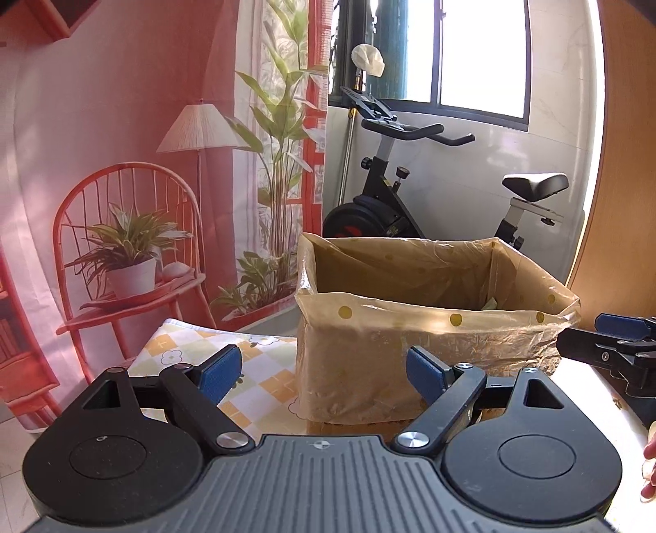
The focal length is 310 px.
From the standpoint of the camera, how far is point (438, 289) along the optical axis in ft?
1.406

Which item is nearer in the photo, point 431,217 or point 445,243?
point 445,243

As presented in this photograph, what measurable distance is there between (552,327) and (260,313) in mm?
966

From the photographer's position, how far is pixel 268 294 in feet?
3.559

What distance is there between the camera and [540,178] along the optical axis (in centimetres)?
72.9

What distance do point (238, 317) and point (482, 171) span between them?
1.146 meters

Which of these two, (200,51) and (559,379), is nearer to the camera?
(559,379)

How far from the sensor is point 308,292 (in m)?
0.248

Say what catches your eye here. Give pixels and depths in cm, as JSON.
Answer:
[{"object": "bench", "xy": [262, 369], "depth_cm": 48.0}]

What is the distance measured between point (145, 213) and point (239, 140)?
0.329 meters

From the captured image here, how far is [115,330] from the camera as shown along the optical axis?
67.6cm

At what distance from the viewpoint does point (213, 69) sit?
626 millimetres

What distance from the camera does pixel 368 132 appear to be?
1.488m

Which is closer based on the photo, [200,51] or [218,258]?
[200,51]

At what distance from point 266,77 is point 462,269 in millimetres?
762

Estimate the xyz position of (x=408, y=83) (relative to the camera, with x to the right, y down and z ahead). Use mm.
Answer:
(470, -1050, 1379)

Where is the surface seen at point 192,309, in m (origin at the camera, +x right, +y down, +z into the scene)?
(-0.388, 0.097, 0.856)

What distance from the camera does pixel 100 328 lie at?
643 millimetres
